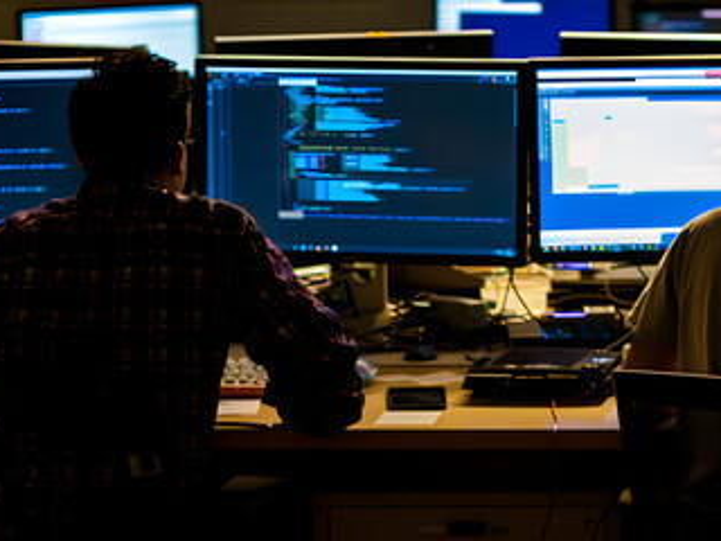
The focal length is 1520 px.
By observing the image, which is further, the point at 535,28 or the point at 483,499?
the point at 535,28

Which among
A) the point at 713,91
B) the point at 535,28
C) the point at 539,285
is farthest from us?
the point at 535,28

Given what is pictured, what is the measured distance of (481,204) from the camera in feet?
8.77

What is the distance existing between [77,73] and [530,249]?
0.85 m

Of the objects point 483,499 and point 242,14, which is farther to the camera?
point 242,14

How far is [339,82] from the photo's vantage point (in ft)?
8.78

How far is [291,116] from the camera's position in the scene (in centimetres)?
271

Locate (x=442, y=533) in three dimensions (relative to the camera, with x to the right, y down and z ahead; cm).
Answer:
(13, 41, 234)

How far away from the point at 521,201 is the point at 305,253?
1.32 ft

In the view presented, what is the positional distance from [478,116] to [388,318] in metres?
0.47

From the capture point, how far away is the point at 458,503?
7.65 feet

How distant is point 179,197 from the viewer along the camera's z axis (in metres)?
1.95

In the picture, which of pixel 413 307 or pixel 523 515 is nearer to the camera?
pixel 523 515

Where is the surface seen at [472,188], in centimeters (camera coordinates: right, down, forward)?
(20, -15, 267)

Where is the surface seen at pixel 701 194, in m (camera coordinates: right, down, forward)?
(0.61, -0.13, 2.65)

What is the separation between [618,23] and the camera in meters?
5.74

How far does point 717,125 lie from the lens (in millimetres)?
2628

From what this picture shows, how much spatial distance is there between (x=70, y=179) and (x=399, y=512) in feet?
2.91

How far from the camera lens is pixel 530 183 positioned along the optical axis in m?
2.68

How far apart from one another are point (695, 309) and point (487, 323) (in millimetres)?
927

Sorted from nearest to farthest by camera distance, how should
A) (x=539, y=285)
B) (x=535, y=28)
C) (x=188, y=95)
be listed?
1. (x=188, y=95)
2. (x=539, y=285)
3. (x=535, y=28)

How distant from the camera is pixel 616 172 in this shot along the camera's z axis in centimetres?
266

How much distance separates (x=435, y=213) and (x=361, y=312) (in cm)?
28
